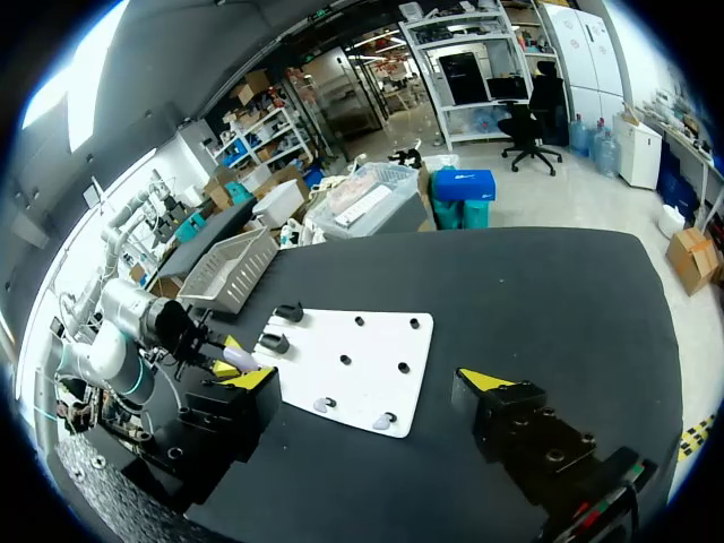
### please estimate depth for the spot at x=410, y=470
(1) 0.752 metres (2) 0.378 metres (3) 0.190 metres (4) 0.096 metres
3

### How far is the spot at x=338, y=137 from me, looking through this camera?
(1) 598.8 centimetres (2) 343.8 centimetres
2

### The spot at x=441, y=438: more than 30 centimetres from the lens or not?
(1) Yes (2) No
2

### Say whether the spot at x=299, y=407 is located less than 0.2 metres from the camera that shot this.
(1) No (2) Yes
1

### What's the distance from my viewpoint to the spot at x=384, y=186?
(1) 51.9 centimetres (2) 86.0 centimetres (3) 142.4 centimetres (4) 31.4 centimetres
2

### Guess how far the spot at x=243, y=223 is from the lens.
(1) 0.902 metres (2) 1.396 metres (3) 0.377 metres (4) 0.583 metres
2

